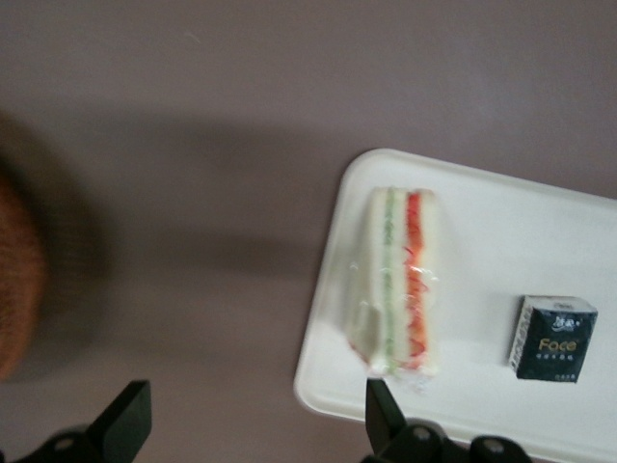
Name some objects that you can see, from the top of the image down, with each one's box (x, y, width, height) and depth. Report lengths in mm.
- white plastic tray: [295, 150, 322, 313]; 321 mm
- round brown object: [0, 176, 45, 205]; 298 mm
- small black box: [509, 296, 88, 87]; 310 mm

